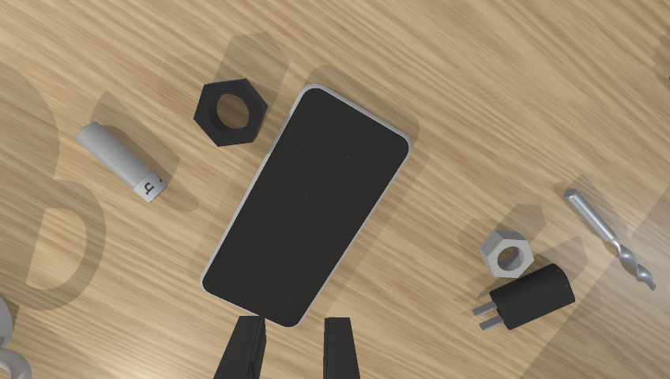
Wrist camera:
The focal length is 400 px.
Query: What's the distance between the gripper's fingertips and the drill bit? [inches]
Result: 8.6 inches
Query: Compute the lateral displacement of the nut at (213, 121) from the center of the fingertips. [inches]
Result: left by 2.0 inches
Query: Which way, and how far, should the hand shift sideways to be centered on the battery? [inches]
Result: left by 4.0 inches
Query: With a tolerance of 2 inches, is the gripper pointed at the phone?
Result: yep
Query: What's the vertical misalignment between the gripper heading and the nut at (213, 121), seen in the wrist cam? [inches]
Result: up by 1.2 inches
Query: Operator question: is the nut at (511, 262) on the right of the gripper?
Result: yep
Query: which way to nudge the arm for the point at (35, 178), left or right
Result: left
